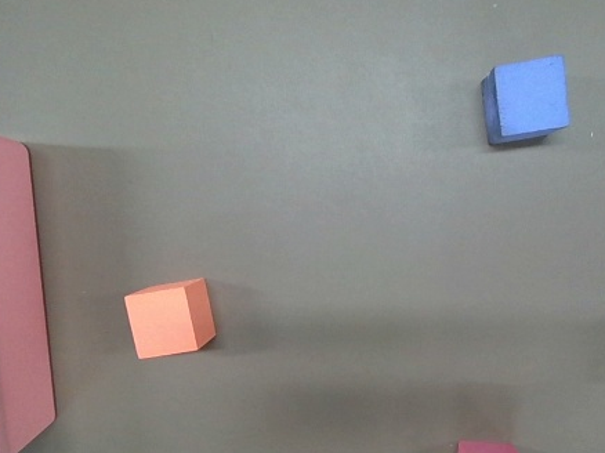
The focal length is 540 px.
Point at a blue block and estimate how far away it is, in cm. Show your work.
Position in the image: (525, 93)
Edges: (485, 107), (567, 93)
Size in pixels = sqrt((567 - 485)^2 + (107 - 93)^2) = 83 px
True size ≈ 7.0 cm
Distance = focal length * true size / size in pixels = 540 * 7.0 / 83 = 45.5 cm
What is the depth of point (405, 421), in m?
0.578
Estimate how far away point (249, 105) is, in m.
0.525
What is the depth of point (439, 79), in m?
0.513
